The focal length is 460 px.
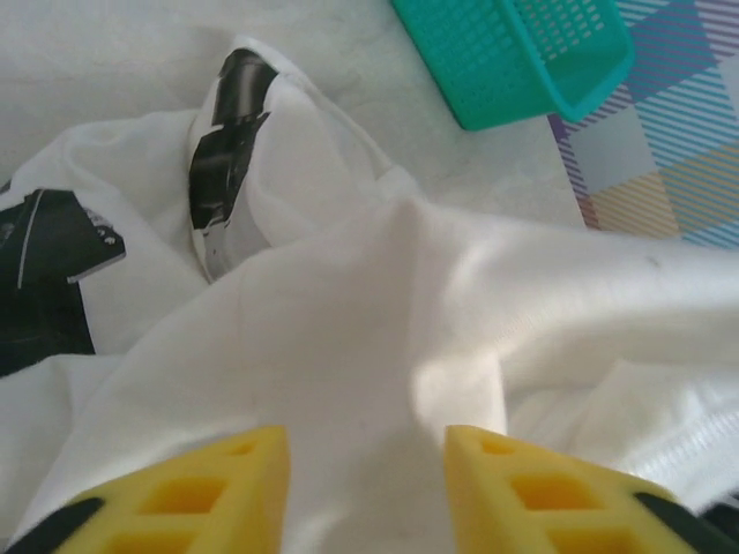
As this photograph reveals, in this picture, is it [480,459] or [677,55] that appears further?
[677,55]

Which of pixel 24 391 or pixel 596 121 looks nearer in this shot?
pixel 24 391

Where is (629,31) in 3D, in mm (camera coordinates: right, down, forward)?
(327, -303, 550)

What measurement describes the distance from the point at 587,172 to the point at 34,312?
65.4cm

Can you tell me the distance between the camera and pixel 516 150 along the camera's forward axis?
0.506m

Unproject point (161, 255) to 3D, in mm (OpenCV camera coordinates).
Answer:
(-84, -10, 188)

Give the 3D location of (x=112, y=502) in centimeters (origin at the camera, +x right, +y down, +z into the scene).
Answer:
(-3.5, 3.2, 6.3)

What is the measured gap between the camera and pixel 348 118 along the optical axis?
33.9 cm

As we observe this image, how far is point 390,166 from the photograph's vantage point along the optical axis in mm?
344

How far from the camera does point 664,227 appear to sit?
576 mm

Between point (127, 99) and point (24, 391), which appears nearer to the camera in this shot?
point (24, 391)

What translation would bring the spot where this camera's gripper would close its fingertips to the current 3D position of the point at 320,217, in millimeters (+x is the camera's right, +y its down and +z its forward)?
(-21, -64, 123)

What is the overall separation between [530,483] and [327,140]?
19.5cm

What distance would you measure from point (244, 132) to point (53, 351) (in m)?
0.127

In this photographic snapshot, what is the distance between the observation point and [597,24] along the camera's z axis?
0.509 metres

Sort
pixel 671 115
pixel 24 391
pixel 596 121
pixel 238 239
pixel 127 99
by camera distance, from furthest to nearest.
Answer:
pixel 596 121, pixel 671 115, pixel 127 99, pixel 238 239, pixel 24 391

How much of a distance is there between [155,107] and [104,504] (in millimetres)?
250

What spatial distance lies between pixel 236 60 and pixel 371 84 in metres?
0.169

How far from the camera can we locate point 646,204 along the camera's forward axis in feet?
1.919

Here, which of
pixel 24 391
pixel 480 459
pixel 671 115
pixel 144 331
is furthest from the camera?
pixel 671 115

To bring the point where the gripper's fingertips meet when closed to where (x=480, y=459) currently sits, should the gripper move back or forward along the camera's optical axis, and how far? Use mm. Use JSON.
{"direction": "back", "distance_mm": 19}

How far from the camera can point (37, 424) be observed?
157 millimetres

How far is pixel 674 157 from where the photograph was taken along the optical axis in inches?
21.64

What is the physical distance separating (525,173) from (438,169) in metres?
0.152

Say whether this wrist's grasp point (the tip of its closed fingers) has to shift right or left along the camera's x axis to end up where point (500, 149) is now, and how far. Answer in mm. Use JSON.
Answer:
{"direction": "right", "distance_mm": 147}

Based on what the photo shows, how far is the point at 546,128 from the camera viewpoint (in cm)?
56.6

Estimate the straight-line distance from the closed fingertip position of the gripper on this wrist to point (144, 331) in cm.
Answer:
12.9
